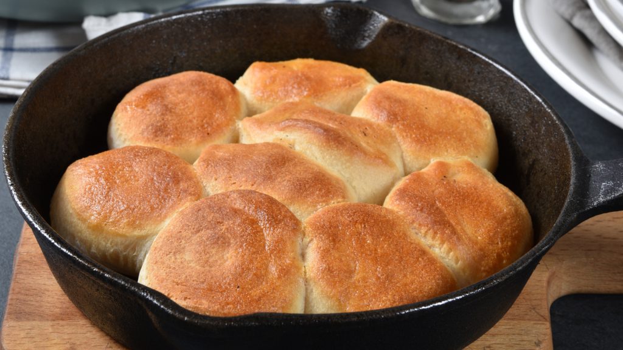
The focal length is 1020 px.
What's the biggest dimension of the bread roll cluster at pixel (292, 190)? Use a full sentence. A ruler laid along the bread roll cluster at pixel (292, 190) would read about 21.9 cm.
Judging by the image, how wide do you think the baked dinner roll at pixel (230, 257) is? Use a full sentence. The baked dinner roll at pixel (230, 257) is approximately 6.7 cm in width.
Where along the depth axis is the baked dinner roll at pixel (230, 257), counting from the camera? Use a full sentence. Seen from the camera, the baked dinner roll at pixel (230, 257) lies at a depth of 43.9 cm.
